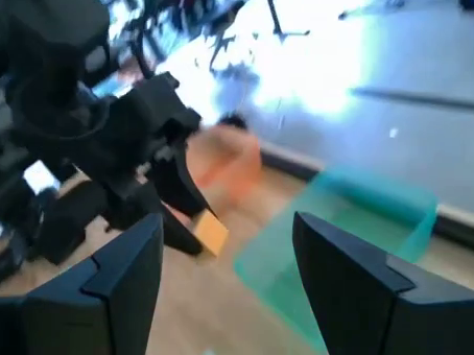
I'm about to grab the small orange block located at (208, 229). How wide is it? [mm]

Approximately 35 mm.

